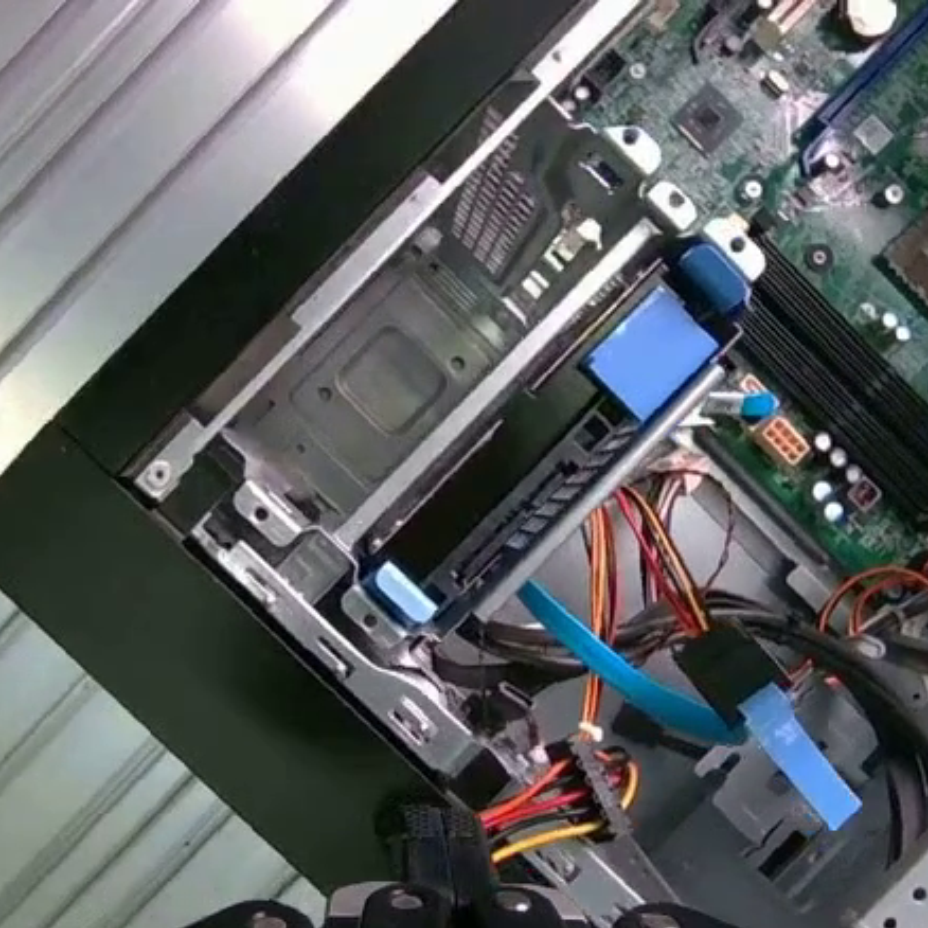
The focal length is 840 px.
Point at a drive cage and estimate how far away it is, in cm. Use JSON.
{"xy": [369, 390], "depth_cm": 35.1}
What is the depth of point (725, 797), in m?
0.304
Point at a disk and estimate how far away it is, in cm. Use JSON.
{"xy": [526, 532], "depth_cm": 20.9}
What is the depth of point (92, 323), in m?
0.354
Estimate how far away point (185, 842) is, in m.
0.362
